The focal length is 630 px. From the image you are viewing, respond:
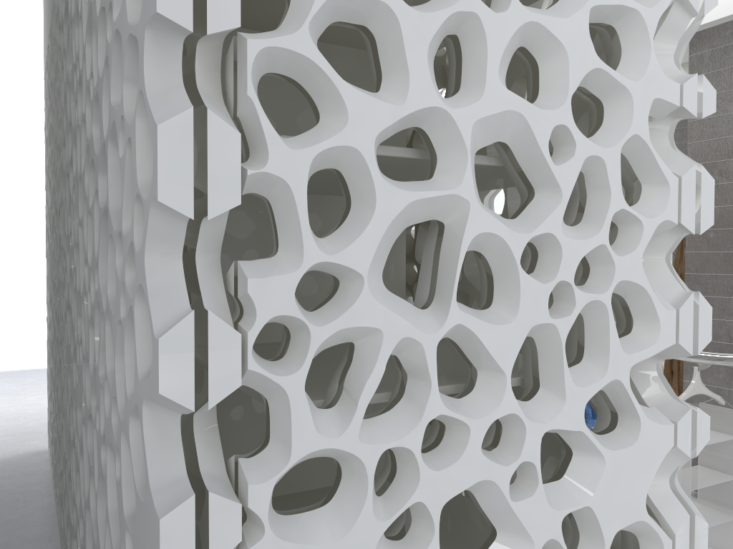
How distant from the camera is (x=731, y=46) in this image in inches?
144

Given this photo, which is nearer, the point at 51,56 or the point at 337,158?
the point at 337,158

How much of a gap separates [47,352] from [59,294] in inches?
77.9

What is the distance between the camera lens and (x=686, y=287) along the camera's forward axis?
1.53 meters

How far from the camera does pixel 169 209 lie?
0.93 metres

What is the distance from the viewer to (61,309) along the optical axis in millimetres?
3235

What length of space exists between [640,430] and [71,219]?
7.02ft

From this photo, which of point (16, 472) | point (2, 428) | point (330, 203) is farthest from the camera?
point (2, 428)

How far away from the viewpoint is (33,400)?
23.4 ft

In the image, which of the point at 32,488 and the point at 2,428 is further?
the point at 2,428

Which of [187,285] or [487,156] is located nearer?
[187,285]

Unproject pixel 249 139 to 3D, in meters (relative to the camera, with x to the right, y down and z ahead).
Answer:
(-0.18, -0.21, 0.99)

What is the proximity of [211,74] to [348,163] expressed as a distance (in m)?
0.26

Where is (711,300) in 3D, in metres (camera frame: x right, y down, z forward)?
(2.05, 0.16, 3.78)

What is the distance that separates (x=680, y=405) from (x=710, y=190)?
1.67 ft

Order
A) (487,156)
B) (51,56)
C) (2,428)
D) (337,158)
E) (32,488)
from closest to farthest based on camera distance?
1. (337,158)
2. (487,156)
3. (51,56)
4. (32,488)
5. (2,428)

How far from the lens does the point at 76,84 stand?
215 centimetres

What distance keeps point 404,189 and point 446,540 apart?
41.1 inches

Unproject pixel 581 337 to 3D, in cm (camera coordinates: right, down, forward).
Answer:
(49, 14, 144)

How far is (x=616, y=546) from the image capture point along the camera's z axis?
1602mm

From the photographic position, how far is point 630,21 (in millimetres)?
1363

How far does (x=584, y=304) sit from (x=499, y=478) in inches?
15.3

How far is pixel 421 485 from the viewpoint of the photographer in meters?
1.11
